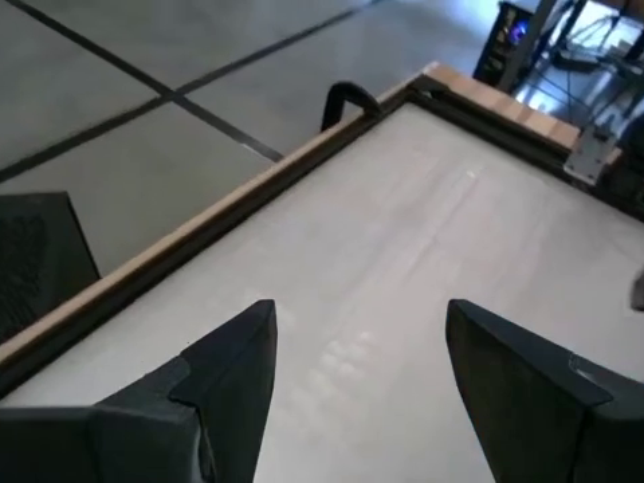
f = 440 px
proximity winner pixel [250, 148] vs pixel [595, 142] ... pixel [595, 142]
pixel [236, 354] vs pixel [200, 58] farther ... pixel [200, 58]
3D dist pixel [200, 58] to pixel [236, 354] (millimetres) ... 2725
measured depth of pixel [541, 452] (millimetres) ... 68
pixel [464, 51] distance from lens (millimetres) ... 3147
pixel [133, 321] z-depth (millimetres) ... 426
